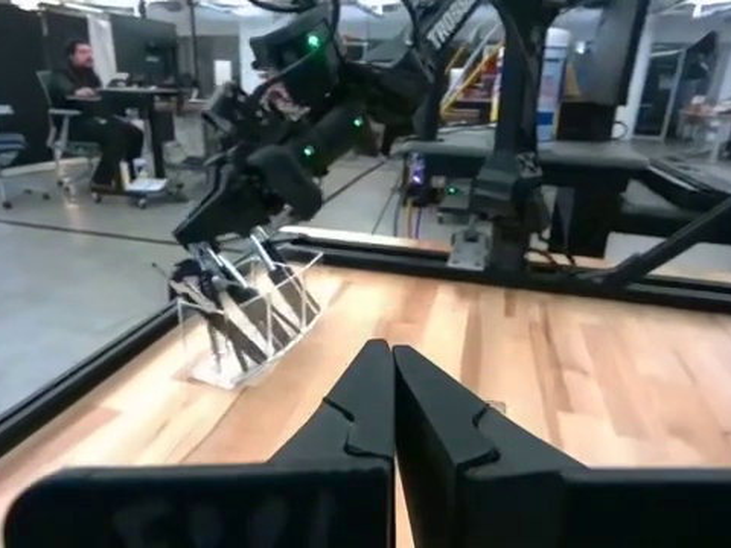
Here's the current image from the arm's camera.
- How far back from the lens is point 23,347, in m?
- Close to 2.06 m.
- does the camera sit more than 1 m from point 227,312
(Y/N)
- N
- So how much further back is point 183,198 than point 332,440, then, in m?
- Point 183,198 sits 4.17 m further back.
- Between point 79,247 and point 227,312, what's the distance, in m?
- Somewhere around 3.31 m.
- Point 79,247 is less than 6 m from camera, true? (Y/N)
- Y
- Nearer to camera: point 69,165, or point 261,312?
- Should be point 261,312.
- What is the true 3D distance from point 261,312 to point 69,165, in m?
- Roughly 4.69 m in a straight line.
